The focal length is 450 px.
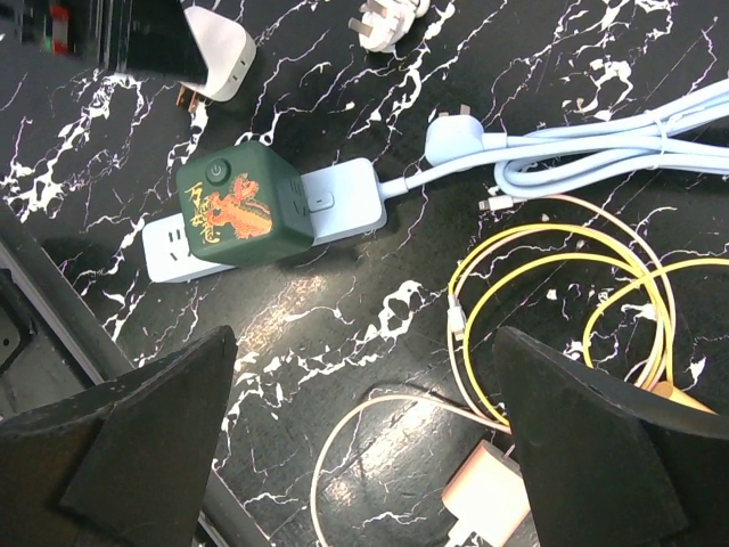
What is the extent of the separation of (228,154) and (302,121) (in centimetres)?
10.2

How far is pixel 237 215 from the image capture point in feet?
0.774

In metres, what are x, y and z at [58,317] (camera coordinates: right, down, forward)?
(-0.258, 0.032, 0.367)

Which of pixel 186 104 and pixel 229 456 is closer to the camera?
pixel 229 456

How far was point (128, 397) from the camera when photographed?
88mm

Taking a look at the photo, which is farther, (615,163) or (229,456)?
(229,456)

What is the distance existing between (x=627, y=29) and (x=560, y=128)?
0.080 m

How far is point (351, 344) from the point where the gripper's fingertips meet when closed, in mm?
160

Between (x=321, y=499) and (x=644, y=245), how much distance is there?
0.265 m

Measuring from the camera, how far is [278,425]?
12.41 inches

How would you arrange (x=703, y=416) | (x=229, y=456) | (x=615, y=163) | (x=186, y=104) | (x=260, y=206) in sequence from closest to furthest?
(x=703, y=416) → (x=260, y=206) → (x=615, y=163) → (x=229, y=456) → (x=186, y=104)

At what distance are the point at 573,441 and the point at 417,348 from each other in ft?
0.674

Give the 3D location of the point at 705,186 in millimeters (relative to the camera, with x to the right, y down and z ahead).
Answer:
(202, -55, 264)

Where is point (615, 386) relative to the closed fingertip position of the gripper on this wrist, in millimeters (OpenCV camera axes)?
(53, 3, -58)

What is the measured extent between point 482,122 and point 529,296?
0.119 metres

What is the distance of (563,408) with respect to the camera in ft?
0.316

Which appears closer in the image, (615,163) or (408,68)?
(615,163)

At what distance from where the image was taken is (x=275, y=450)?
0.314 metres

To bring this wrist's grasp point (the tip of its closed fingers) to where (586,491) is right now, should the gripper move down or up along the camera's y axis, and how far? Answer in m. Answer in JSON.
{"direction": "down", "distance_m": 0.022}

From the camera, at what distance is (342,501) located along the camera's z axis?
0.301 meters

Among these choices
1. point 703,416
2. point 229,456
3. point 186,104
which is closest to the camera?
point 703,416

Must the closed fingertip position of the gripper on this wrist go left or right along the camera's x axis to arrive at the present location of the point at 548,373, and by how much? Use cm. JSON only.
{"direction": "right", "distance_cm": 4.4}

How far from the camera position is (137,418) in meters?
0.086

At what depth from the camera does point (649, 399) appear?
0.085 meters

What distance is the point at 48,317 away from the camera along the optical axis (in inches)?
14.53

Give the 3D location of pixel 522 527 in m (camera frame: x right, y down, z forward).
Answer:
(0.095, 0.155, 0.275)

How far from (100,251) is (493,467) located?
0.334 metres
